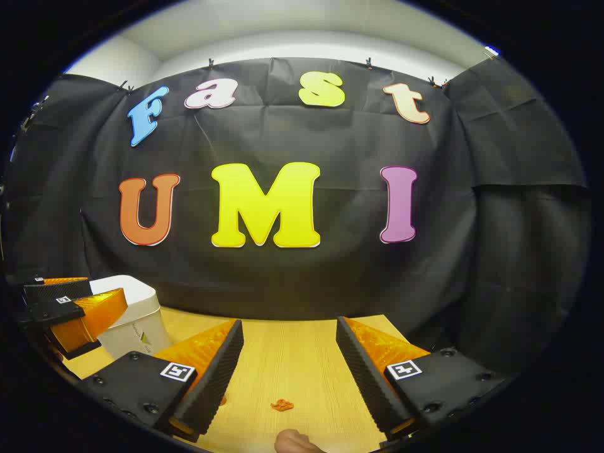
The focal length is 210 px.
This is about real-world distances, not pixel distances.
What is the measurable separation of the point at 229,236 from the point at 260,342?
41.2 centimetres

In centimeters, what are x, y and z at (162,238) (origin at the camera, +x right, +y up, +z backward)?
(-52.2, -4.5, -62.0)

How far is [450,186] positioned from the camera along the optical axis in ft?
2.171

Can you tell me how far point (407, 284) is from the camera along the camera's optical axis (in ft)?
2.211

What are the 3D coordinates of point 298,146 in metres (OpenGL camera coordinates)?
(-0.009, 0.320, -0.656)

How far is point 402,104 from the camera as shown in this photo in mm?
672

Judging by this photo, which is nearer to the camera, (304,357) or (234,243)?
(304,357)

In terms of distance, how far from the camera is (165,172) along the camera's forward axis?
0.623 meters

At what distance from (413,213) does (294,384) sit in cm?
72.6

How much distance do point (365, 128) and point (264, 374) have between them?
982 mm

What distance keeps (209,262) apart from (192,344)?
0.601 meters

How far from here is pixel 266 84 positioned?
65.9cm

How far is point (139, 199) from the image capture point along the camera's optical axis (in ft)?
2.010

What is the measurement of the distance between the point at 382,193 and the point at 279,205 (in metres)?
0.359

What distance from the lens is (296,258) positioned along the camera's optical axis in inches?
25.31

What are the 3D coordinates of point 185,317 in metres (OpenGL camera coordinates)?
(-0.447, -0.400, -0.611)

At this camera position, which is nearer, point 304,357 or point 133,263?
point 304,357

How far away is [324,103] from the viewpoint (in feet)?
2.220

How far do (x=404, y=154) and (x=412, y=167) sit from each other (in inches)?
2.60

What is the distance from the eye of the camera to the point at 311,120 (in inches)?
26.17

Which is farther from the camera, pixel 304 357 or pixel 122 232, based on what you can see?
pixel 122 232
